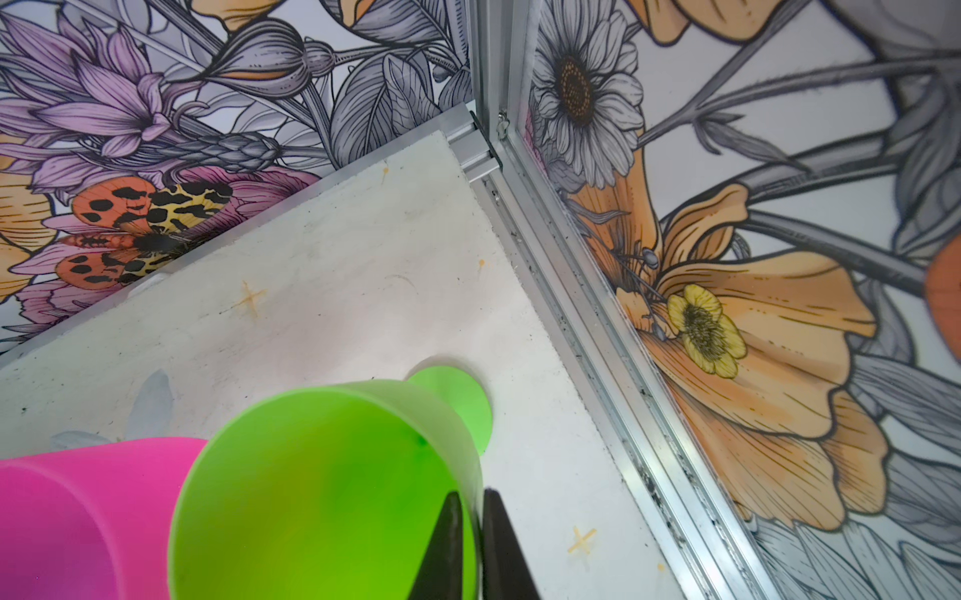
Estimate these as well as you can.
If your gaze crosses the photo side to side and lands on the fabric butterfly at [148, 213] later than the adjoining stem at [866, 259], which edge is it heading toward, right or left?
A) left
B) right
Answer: A) left
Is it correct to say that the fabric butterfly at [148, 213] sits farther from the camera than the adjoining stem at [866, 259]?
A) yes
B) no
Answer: A) yes
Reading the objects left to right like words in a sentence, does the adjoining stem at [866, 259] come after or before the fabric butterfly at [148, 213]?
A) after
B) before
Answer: A) after
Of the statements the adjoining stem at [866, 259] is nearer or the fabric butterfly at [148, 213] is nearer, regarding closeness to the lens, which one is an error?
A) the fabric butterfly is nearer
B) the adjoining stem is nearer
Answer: A) the fabric butterfly is nearer
